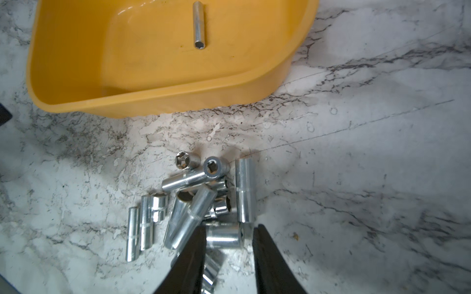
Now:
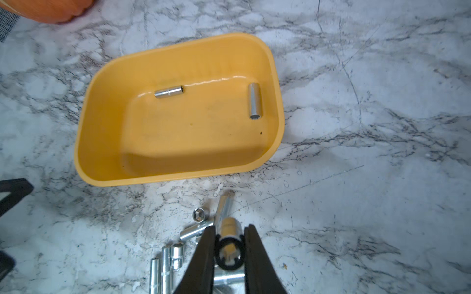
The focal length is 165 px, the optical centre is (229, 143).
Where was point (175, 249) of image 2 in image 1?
[155, 199]
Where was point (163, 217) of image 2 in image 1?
[147, 162]
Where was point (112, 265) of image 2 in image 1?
[94, 210]
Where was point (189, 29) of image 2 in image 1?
out of view
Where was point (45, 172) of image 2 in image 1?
[33, 108]
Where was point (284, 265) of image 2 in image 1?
[295, 235]
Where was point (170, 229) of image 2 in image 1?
[154, 177]
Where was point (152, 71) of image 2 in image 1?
out of view
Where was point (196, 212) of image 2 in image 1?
[180, 157]
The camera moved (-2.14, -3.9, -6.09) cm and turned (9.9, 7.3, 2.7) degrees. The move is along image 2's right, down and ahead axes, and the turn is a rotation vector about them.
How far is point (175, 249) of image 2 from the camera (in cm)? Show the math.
In image 1: (155, 199)
Lens distortion: small, but non-square pixels can throw off triangulation
Depth by eye ≈ 19.6 cm
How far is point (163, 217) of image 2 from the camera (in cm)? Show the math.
In image 1: (147, 162)
Lens distortion: small
With the camera's turn undone = (147, 162) rotated by (-9.9, -7.3, -2.7) degrees = (117, 199)
Disparity in x = 117 - 163 = -46 px
Pixels from centre = 117 - 229 = -112 px
Depth = (focal length * move right - pixels from centre * move ahead) / disparity = (165 * (-2.14) - (-112) * (-6.09)) / (-46) = (-353.1 - 682.08) / (-46) = -1035.18 / (-46) = 22.5 cm
